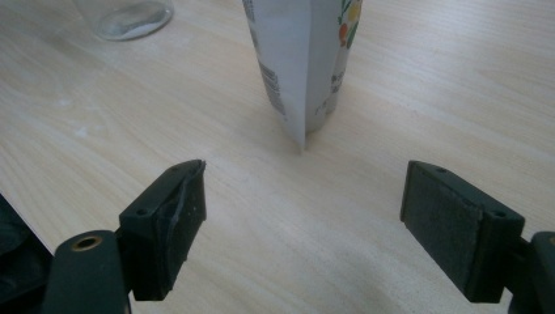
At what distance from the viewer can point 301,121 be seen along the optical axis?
15.1 centimetres

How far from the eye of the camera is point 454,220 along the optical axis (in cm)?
7.4

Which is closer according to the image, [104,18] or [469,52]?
[469,52]

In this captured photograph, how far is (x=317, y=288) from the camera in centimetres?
12.0

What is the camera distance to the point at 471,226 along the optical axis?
0.07 m

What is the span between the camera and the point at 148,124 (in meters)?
0.19

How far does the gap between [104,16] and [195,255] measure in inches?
9.00

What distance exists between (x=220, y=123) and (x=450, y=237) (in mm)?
143

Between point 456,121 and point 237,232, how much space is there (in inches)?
5.68

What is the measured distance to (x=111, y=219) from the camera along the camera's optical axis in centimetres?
15.1

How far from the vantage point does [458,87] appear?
186 millimetres

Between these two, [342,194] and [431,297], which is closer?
[431,297]

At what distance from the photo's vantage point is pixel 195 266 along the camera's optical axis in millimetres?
131

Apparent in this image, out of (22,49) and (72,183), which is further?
(22,49)

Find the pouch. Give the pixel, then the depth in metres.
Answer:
(301, 59), 0.125 metres

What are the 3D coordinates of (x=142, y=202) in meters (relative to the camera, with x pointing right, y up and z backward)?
(-0.032, -0.011, -0.069)

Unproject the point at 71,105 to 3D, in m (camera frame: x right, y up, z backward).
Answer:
(-0.153, 0.039, -0.211)

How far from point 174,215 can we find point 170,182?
1.1 cm
